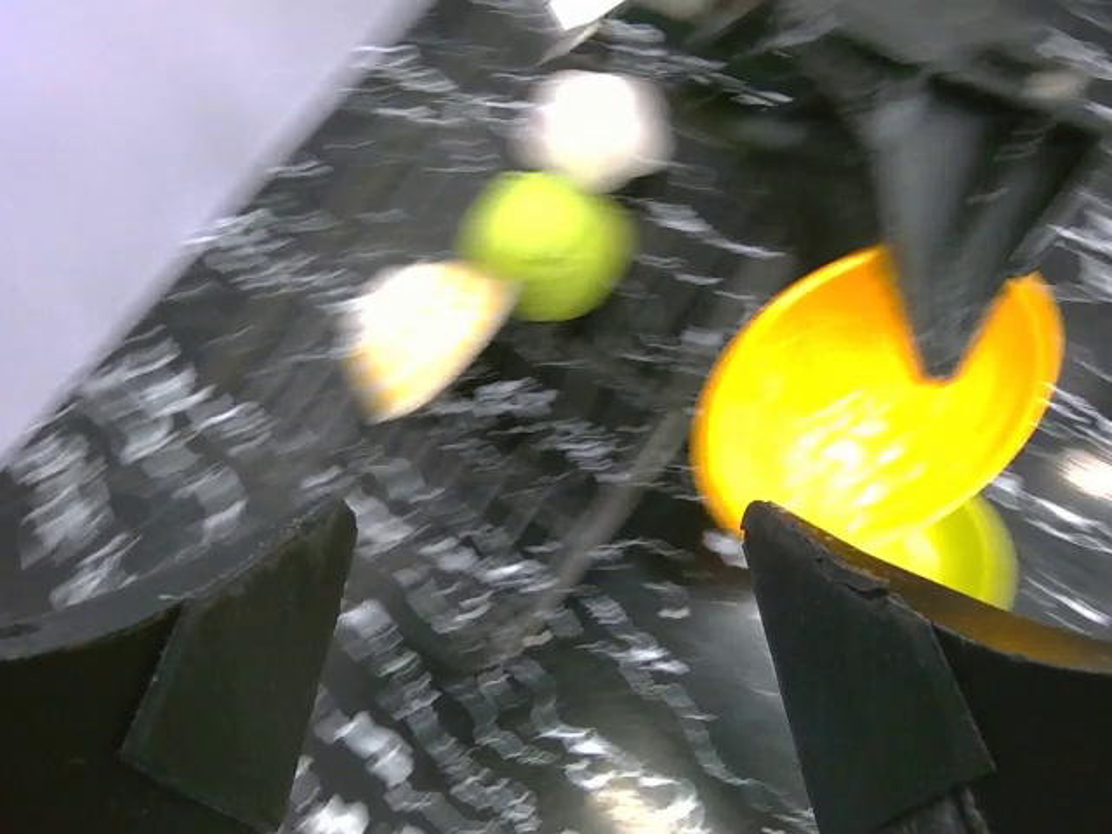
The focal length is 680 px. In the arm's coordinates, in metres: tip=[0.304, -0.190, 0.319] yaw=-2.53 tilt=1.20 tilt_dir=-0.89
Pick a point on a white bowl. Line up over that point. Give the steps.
White bowl: pixel (600, 125)
Where the gripper would land: (635, 606)
Gap right in the image ≈ -0.013 m
Gap up in the image ≈ 0.328 m
Image right, in the arm's axes = (cos(yaw), sin(yaw)) = (cos(-2.53), sin(-2.53)) = (-0.819, -0.574)
Image up, in the arm's axes = (-sin(yaw), cos(yaw)) = (0.574, -0.819)
Move = gap right × image right + gap up × image up = -0.013 × (-0.819, -0.574) + 0.328 × (0.574, -0.819) = (0.199, -0.261) m
New position = tip + move = (0.304, -0.190) + (0.199, -0.261) = (0.503, -0.451) m
Length of the move = √(0.199² + (-0.261)²) = 0.328 m
Already lined up (within 0.02 m)? 0.328 ≥ 0.02, so no
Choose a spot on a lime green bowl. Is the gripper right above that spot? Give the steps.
Lime green bowl: pixel (548, 244)
Where the gripper would land: (635, 606)
Gap right in the image ≈ -0.048 m
Gap up in the image ≈ 0.228 m
Image right, in the arm's axes = (cos(yaw), sin(yaw)) = (cos(-2.53), sin(-2.53)) = (-0.819, -0.574)
Image up, in the arm's axes = (-sin(yaw), cos(yaw)) = (0.574, -0.819)
Move = gap right × image right + gap up × image up = -0.048 × (-0.819, -0.574) + 0.228 × (0.574, -0.819) = (0.170, -0.159) m
New position = tip + move = (0.304, -0.190) + (0.170, -0.159) = (0.474, -0.349) m
Length of the move = √(0.170² + (-0.159)²) = 0.233 m
Lined up (within 0.02 m)? 0.233 ≥ 0.02, so no
